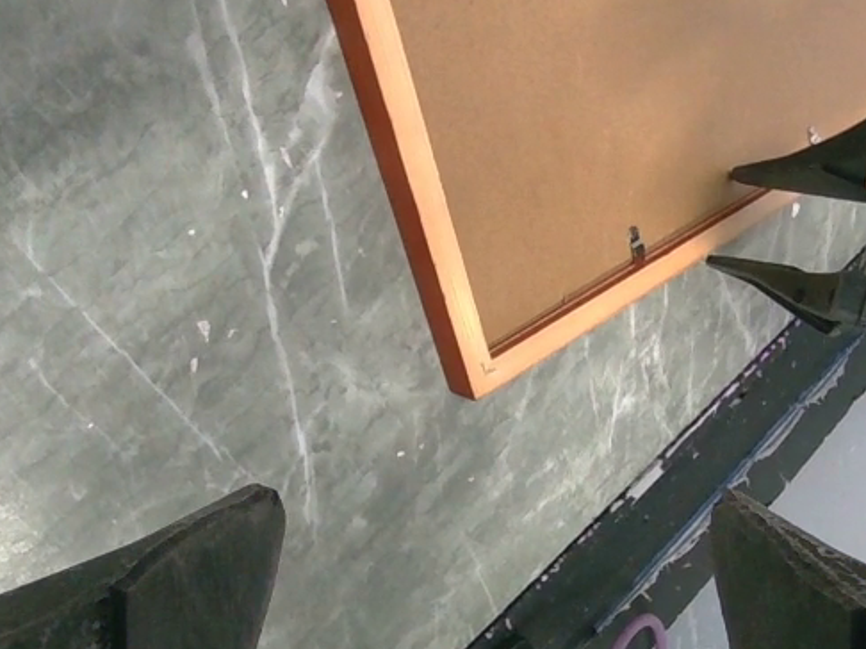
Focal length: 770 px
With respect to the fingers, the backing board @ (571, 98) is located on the right.
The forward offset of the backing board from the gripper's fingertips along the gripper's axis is 24.5 cm.
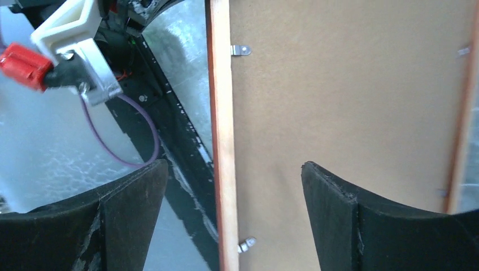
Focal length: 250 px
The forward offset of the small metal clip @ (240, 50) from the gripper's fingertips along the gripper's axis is 10.2 cm.
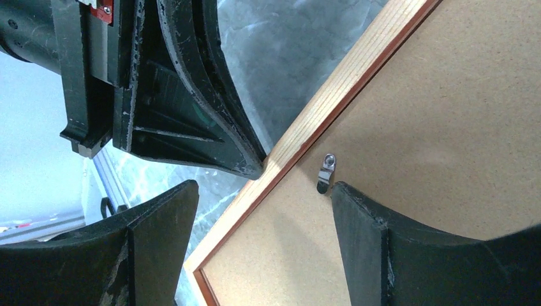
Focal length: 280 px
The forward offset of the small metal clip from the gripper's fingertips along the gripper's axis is 1.8 cm.
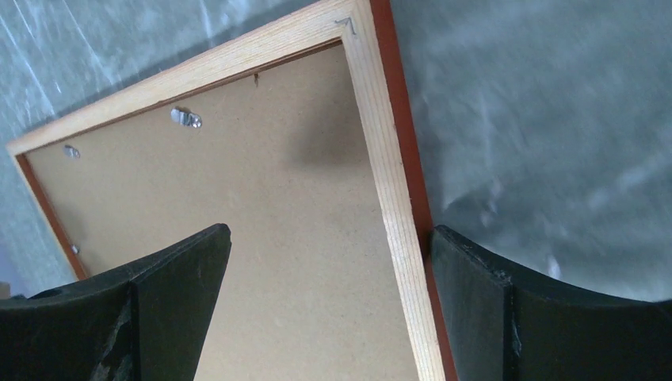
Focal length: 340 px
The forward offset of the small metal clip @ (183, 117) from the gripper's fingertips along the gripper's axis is 8.3 cm.
